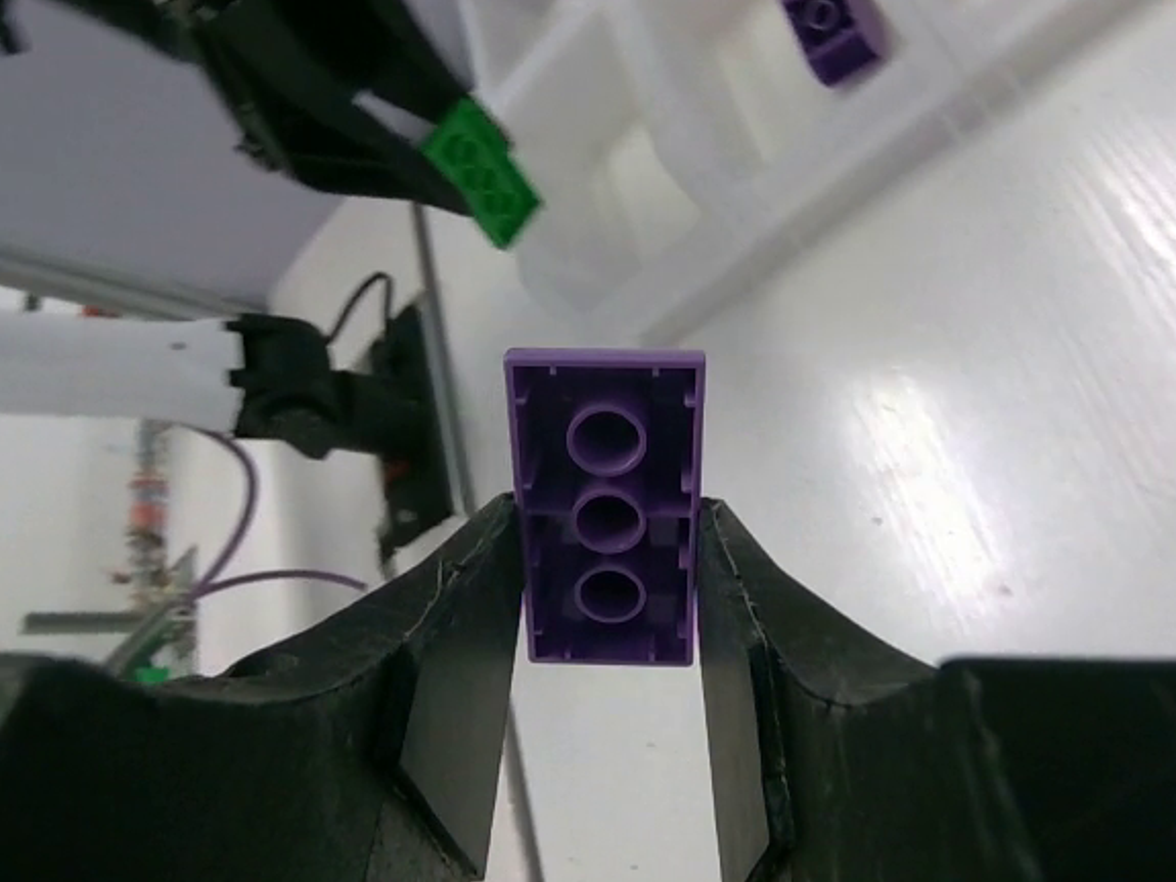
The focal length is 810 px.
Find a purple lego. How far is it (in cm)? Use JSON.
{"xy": [606, 424], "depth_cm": 13.4}
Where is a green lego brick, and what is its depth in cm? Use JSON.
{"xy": [465, 148], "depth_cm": 34.5}
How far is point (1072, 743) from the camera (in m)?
0.032
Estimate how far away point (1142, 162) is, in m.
0.319
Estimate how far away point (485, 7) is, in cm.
57.8
